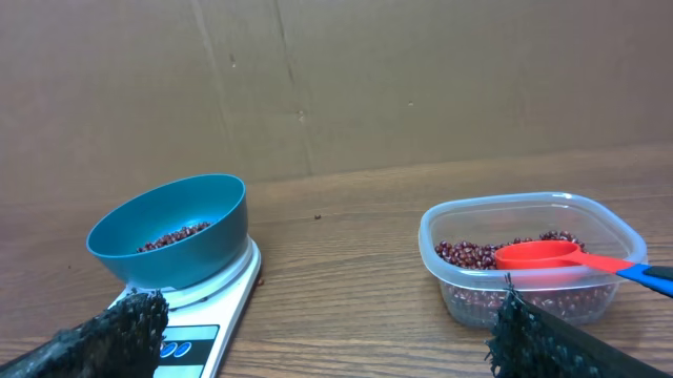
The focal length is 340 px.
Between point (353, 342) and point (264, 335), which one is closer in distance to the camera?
point (353, 342)

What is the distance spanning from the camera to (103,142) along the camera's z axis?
27.31 inches

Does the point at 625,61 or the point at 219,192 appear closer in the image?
the point at 219,192

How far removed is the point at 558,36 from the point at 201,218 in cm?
57.8

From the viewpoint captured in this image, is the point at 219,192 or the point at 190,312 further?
the point at 219,192

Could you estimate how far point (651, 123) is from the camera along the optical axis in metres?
0.531

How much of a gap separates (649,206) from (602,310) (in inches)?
8.90

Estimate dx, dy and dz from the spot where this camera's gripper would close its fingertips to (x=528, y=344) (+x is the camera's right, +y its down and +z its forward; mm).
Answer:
(47, 3, -14)

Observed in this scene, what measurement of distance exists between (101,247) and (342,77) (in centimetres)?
41.9

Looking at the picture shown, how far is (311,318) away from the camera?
0.335 meters

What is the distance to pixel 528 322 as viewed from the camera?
0.267 feet

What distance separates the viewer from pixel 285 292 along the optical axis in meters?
0.374

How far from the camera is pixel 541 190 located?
46.9cm

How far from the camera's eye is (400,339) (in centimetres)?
29.5

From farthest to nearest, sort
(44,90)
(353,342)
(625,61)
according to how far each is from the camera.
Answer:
(44,90)
(625,61)
(353,342)

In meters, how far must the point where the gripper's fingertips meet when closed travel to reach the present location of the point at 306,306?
0.272

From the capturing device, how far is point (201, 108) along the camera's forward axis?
632 mm

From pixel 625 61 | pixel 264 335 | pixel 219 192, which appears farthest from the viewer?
pixel 625 61

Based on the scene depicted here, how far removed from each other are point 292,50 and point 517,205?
16.51 inches

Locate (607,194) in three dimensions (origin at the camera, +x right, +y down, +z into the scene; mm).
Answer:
(349, 9, 430)

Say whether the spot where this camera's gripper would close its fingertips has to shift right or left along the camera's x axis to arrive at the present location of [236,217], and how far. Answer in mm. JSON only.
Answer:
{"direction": "left", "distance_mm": 100}

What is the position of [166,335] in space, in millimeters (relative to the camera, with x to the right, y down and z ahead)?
(-157, 139, 318)

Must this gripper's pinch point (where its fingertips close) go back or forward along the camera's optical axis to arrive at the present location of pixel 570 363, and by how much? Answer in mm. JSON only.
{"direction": "back", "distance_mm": 28}

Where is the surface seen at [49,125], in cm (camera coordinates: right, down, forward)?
(-58.4, -12.8, 69.5)

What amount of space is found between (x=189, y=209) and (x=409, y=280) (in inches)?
11.57

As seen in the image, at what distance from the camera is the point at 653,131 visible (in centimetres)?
53.6

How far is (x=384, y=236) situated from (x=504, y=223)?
146 millimetres
